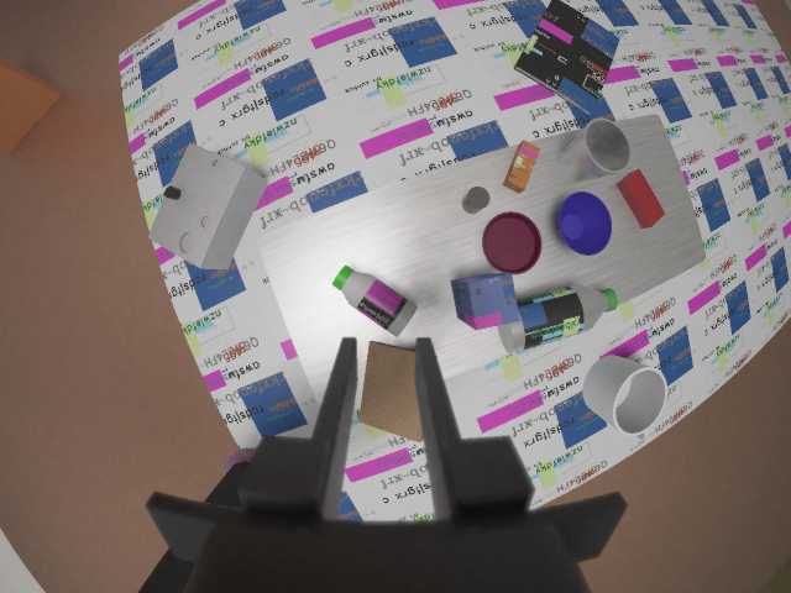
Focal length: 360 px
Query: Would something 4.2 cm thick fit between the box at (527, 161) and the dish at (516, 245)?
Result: No
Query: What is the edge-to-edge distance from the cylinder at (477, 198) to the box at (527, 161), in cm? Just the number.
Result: 3.6
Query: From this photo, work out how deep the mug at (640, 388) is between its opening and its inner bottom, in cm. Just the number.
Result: 8.1
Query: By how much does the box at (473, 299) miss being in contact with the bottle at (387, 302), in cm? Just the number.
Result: 4.8
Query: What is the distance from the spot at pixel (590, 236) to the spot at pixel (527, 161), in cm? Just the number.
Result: 13.4
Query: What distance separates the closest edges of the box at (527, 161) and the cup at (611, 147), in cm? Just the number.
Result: 3.3
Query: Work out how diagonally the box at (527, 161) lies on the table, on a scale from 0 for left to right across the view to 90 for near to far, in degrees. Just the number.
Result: 66
